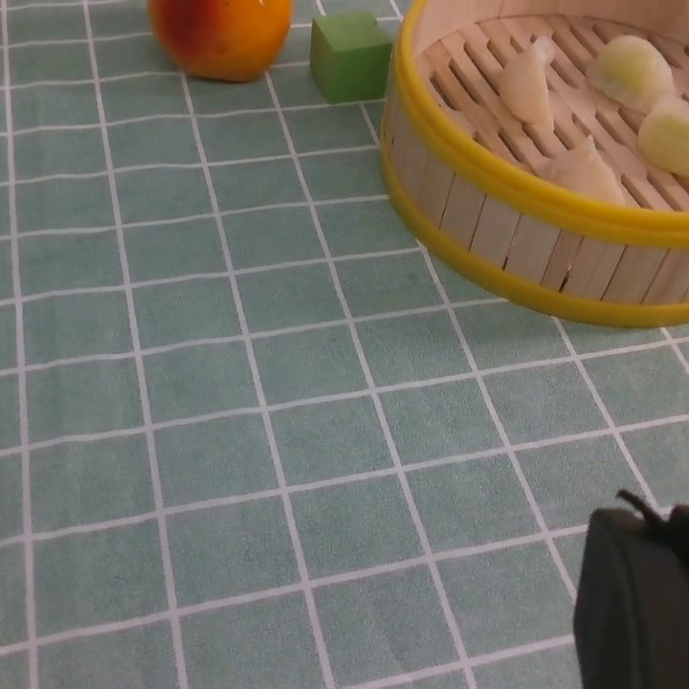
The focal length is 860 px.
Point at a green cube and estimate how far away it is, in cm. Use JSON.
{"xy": [353, 46], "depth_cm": 47.3}
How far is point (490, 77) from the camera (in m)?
0.47
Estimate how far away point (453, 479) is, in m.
0.35
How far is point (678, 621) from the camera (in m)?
0.09
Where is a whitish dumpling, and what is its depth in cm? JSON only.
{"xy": [630, 75], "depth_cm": 45.5}
